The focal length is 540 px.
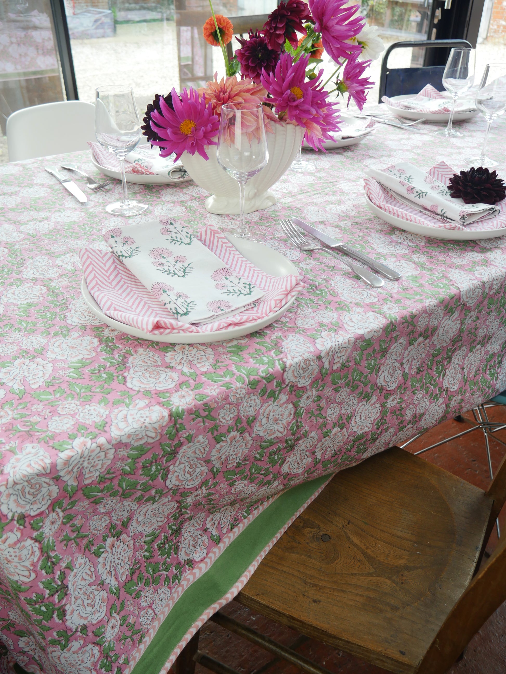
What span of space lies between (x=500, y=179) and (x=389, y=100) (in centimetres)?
81

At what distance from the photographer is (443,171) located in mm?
1147

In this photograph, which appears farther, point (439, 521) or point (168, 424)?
point (439, 521)

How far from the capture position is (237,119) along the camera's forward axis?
2.64 ft

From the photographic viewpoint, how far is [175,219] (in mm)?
1026

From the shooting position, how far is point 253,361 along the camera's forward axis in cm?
66

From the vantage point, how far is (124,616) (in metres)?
0.63

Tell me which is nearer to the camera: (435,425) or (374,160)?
(435,425)

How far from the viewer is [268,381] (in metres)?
0.64

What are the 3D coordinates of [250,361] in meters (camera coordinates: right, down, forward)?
(0.00, 0.03, 0.66)

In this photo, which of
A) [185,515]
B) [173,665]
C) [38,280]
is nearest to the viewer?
[185,515]

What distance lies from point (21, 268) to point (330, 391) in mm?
524

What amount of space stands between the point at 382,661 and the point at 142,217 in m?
0.83

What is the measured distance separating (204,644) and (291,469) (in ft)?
2.25

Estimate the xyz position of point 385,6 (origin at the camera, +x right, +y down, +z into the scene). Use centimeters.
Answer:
(88, -220, 358)

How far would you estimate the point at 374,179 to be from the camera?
3.55ft

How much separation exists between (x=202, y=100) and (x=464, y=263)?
0.52 meters

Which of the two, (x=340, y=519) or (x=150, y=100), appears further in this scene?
(x=150, y=100)

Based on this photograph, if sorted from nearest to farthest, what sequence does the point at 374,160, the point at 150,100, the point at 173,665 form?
the point at 173,665, the point at 374,160, the point at 150,100

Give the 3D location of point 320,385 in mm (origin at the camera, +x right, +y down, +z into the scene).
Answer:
(88, 64, 705)

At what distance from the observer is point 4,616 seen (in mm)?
643

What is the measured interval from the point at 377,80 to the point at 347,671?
3.85 metres

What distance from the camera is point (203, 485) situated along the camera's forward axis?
0.67m
